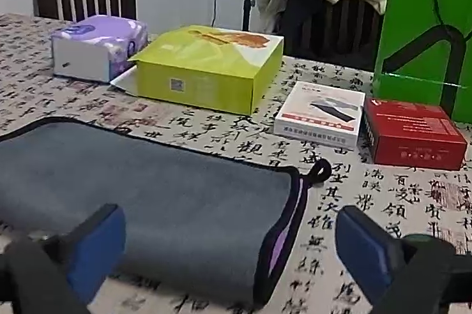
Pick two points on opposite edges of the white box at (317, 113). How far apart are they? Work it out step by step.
Actual size ≈ 9.5 cm
Endpoints: (281, 108), (360, 121)
Apparent size = √((360 − 281)² + (121 − 108)²) = 80 px
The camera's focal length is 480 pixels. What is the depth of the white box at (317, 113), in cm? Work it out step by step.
Distance = focal length × actual size / apparent size = 480 × 9.5 / 80 = 57.0 cm
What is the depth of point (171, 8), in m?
1.74
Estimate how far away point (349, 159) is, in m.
0.50
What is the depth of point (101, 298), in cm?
29.5
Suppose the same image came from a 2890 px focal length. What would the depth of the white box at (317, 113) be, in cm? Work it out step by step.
Distance = focal length × actual size / apparent size = 2890 × 9.5 / 80 = 343.2 cm
